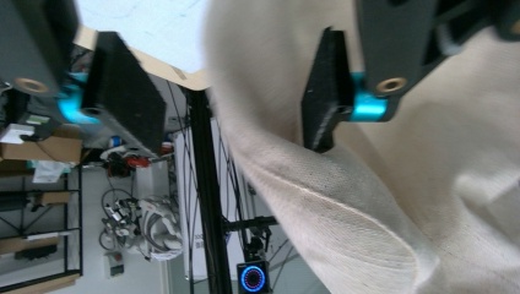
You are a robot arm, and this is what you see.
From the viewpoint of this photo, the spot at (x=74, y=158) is 2.3 m away.
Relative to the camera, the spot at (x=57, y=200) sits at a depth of 2.7 m.
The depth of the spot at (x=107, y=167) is 3.1 m.
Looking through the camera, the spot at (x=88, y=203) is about 3.0 m away.
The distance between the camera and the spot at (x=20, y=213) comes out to 2.6 m.
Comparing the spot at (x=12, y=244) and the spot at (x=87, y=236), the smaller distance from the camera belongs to the spot at (x=12, y=244).
